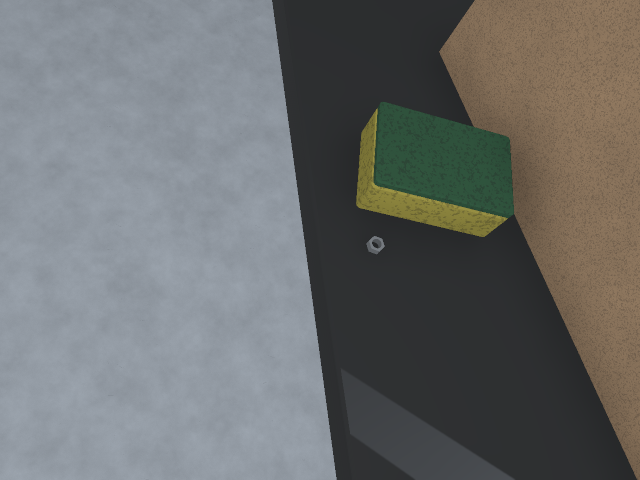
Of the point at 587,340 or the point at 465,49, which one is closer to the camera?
the point at 587,340

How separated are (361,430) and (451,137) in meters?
0.196

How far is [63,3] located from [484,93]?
49.24 inches

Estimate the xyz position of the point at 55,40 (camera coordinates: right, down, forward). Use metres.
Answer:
(-0.579, -0.437, 1.350)

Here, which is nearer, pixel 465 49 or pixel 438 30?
pixel 465 49

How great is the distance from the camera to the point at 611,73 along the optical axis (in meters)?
0.352

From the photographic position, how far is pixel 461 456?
1.178ft

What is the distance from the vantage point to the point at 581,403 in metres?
0.398

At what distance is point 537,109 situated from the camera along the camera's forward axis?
408mm

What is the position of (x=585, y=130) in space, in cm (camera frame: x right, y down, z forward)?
(16.2, -6.7, 37.6)

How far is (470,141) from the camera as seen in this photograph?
1.349ft

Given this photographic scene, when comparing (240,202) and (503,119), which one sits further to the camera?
(240,202)

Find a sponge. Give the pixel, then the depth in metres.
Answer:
(434,171), 0.392 metres

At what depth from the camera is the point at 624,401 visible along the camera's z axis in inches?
15.19

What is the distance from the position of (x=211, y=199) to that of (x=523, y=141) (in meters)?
0.956

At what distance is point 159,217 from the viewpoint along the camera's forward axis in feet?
4.115

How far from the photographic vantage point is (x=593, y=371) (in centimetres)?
40.5

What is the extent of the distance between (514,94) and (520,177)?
57mm
